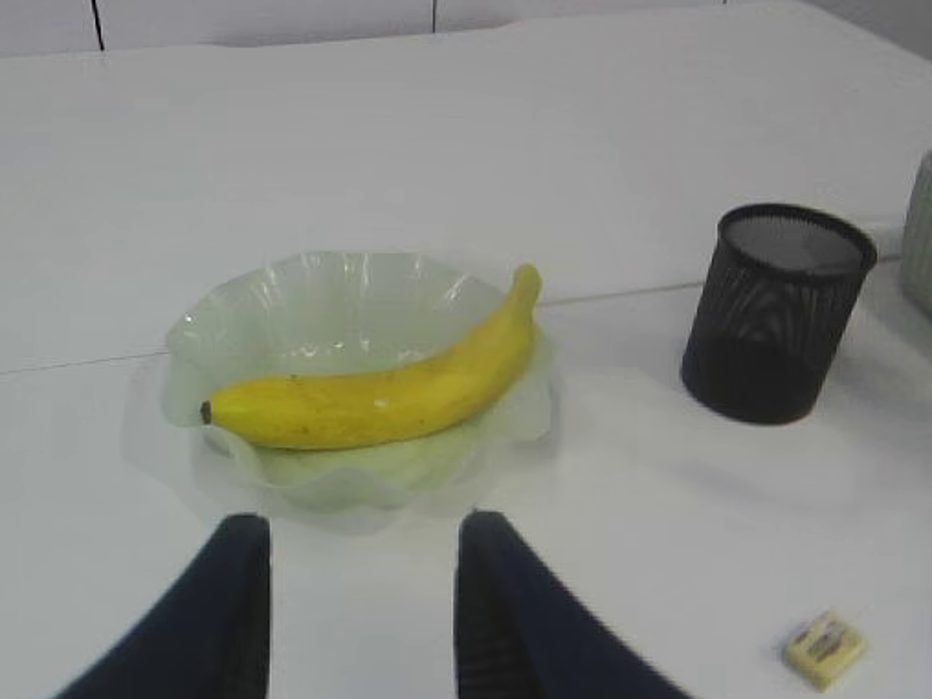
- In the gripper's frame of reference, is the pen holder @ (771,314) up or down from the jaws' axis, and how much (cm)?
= 9.2 down
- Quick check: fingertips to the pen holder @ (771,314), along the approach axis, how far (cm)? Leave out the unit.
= 36.8
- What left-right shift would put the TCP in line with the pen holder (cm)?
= 22.7 to the right
